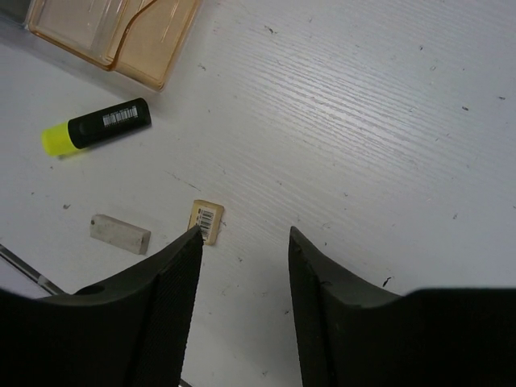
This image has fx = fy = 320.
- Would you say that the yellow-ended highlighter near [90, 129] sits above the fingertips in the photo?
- Yes.
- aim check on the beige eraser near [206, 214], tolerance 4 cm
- No
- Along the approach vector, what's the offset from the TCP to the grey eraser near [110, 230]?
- 7.0 cm forward.
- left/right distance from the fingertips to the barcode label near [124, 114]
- Just about 10.8 cm left.
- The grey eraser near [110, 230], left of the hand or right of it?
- Left, that's it.
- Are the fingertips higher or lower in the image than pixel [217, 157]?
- In the image, the fingertips appear lower than pixel [217, 157].
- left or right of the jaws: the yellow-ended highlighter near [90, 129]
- For the yellow-ended highlighter near [90, 129], it's left.
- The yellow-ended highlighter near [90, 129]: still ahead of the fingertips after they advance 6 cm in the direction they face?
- Yes
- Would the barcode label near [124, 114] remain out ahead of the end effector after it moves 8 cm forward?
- Yes
